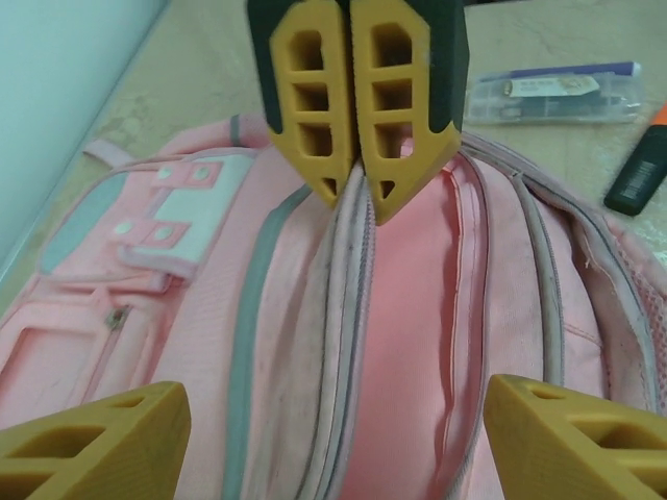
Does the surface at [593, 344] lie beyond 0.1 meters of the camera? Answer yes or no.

Yes

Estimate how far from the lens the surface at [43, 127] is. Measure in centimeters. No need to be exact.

56 centimeters

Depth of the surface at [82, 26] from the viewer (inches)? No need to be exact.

24 inches

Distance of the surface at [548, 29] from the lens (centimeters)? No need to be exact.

40 centimeters

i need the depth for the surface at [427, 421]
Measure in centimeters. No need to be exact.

15 centimeters

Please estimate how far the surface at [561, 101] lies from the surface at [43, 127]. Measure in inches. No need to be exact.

25 inches

